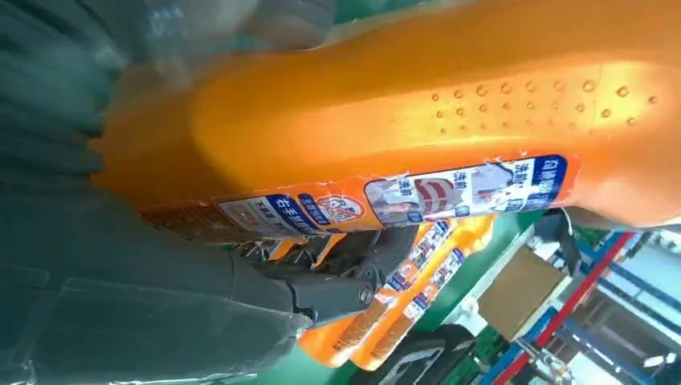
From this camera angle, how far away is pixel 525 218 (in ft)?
2.42

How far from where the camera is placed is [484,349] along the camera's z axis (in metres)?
2.32

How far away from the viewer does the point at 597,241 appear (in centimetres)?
225.5
